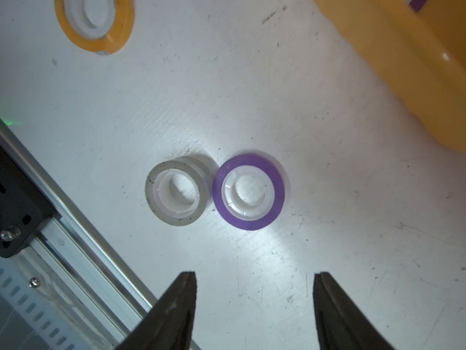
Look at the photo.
Operator: Seen from the reverse side of a transparent slide of this photo, which side of the orange roll at (94, 19) is the purple roll at (248, 192) on: left or right?
Robot: left
Operator: If you cropped inward from the right edge of this photo, which would be cut off first, the orange roll at (94, 19) or the purple roll at (248, 192)?
Robot: the purple roll
